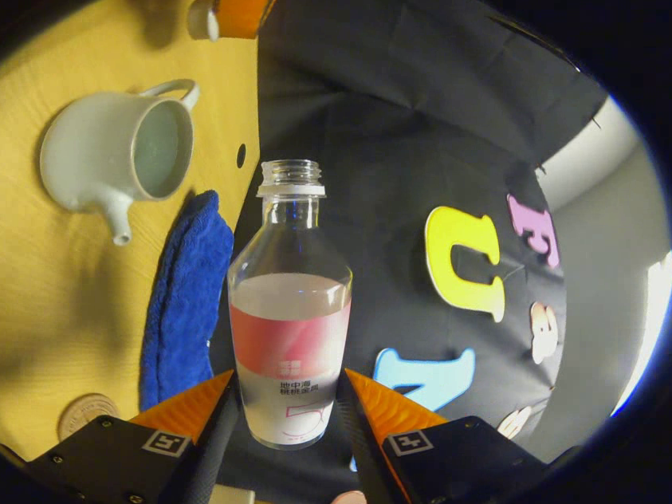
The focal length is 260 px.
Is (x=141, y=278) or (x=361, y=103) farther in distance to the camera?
(x=361, y=103)

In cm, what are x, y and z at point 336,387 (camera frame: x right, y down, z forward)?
(0.4, 8.6, 12.4)

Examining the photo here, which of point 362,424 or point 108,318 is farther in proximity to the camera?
point 108,318

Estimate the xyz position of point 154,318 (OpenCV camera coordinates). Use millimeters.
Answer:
(-175, 74, 194)

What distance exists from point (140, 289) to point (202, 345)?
14.5 centimetres

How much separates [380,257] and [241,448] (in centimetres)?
58.1

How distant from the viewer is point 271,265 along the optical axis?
0.314 feet

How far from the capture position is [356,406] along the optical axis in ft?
0.310

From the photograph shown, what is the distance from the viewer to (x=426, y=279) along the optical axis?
0.611 meters

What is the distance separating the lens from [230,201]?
0.450 meters

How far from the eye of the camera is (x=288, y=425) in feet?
0.342

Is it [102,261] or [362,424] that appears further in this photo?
[102,261]

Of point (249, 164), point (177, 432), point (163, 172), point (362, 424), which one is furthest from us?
point (249, 164)

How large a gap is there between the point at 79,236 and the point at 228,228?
0.836ft

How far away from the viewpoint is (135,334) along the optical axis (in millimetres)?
171

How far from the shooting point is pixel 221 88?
27.5 centimetres

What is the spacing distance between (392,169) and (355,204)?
0.153m

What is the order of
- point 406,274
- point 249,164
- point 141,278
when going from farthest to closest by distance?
point 406,274, point 249,164, point 141,278

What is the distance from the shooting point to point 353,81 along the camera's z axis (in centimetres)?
55.0

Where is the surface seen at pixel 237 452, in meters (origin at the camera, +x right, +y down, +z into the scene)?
(-0.174, 0.470, 0.337)

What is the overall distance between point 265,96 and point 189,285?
58.9 cm

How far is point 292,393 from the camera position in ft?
0.319

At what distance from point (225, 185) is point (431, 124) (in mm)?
600
